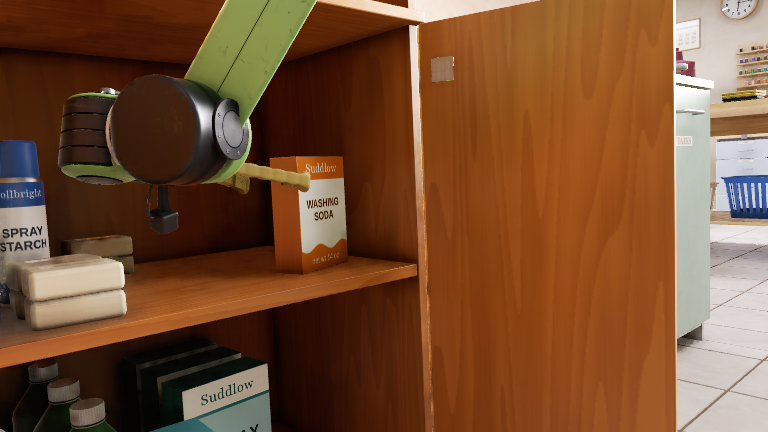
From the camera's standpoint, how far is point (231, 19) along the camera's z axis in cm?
55.1

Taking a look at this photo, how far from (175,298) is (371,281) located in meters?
0.26

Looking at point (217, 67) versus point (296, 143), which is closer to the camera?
point (217, 67)

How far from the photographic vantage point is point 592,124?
724mm

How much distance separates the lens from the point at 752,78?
5.21m

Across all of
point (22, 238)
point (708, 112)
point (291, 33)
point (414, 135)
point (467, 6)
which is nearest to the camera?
point (291, 33)

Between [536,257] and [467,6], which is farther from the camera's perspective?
[467,6]

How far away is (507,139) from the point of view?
78.4cm

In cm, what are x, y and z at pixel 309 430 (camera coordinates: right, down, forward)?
(-14.7, 42.4, 114.9)

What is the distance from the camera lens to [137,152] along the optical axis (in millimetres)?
521

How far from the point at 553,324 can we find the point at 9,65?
88.9 centimetres

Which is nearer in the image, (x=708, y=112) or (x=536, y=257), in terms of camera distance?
(x=536, y=257)

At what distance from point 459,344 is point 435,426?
0.14 metres

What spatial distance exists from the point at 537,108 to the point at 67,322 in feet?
1.98

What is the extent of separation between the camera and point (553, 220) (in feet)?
2.50

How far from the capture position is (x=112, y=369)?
100.3cm

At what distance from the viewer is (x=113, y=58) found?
990mm

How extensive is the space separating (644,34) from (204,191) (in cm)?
79.2

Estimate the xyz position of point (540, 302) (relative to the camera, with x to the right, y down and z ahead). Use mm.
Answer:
(210, 116, 780)

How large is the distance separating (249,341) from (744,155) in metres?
4.89

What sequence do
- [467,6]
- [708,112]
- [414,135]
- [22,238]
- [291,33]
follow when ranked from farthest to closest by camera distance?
[708,112], [467,6], [414,135], [22,238], [291,33]

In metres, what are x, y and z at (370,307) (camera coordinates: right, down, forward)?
(-0.023, 0.154, 0.977)

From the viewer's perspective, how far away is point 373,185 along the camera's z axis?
0.94 meters
